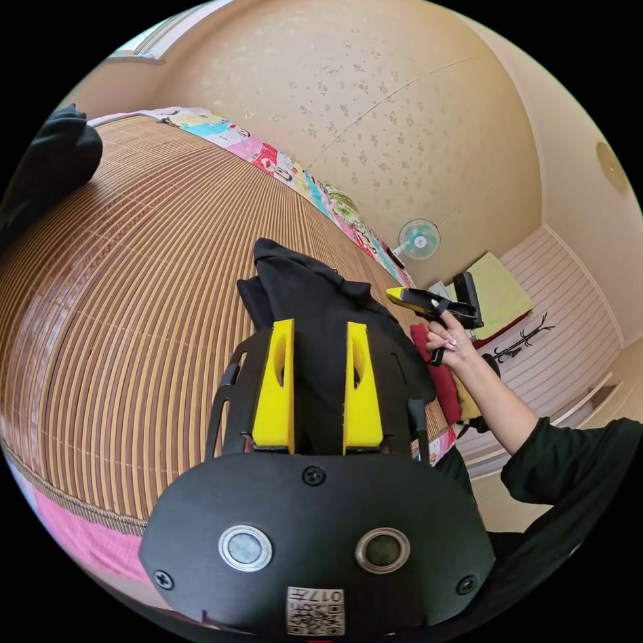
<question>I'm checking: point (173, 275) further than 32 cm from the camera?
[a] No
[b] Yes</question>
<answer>a</answer>
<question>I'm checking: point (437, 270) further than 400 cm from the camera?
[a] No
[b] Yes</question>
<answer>a</answer>
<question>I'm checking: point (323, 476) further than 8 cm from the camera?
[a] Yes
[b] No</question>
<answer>b</answer>
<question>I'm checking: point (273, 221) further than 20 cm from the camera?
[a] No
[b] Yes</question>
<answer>b</answer>
